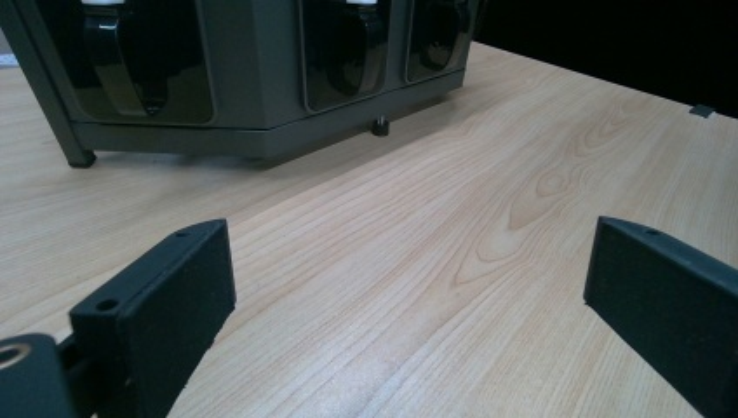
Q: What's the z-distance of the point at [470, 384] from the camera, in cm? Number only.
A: 15.6
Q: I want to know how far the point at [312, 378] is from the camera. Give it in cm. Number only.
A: 15.1
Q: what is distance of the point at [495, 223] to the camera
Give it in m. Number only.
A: 0.251
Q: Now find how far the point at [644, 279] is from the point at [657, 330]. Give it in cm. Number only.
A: 1.0
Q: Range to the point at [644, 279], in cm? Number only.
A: 8.0
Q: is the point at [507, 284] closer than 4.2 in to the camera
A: no
